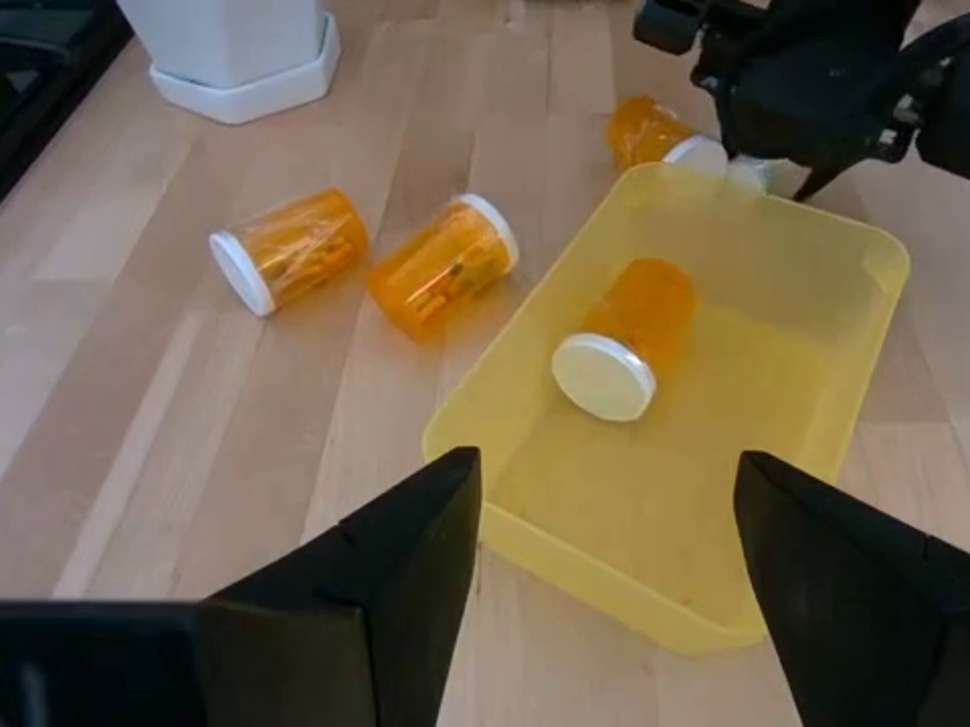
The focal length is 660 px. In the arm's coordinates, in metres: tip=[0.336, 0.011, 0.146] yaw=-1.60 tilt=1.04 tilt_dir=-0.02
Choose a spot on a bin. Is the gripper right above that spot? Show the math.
Bin: pixel (724, 425)
Going straight down, the gripper lands at: (587, 707)
Offset right in the image ≈ 0.066 m
Offset up in the image ≈ 0.115 m
Image right, in the arm's axes = (cos(yaw), sin(yaw)) = (cos(-1.60), sin(-1.60)) = (-0.029, -1.000)
Image up, in the arm's axes = (-sin(yaw), cos(yaw)) = (1.000, -0.029)
Move = offset right × image right + offset up × image up = 0.066 × (-0.029, -1.000) + 0.115 × (1.000, -0.029) = (0.113, -0.069) m
Goal = tip + move = (0.336, 0.011) + (0.113, -0.069) = (0.449, -0.058) m
Distance to move = √(0.113² + (-0.069)²) = 0.132 m
Lined up (within 0.02 m)? 0.132 ≥ 0.02, so no
